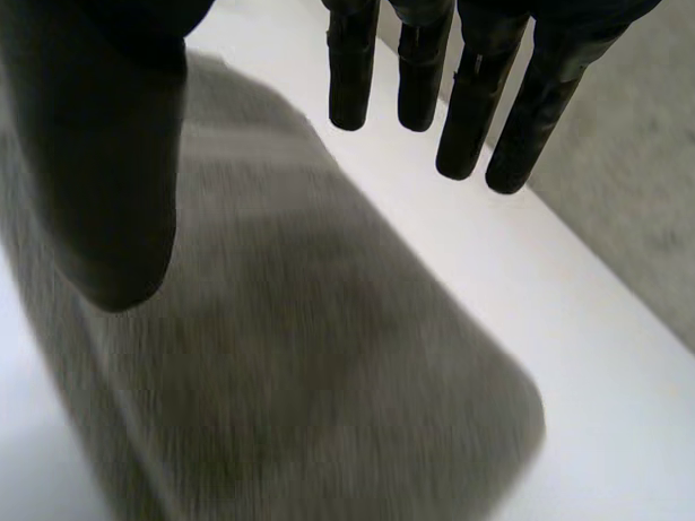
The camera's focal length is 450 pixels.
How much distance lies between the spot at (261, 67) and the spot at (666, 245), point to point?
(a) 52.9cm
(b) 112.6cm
a
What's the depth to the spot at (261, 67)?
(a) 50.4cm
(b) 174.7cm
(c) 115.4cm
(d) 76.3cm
a
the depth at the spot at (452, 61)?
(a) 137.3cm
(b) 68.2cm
b
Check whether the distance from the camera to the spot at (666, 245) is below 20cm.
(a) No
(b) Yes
a
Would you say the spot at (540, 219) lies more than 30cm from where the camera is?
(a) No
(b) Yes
b
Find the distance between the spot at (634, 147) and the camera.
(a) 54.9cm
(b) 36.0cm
a
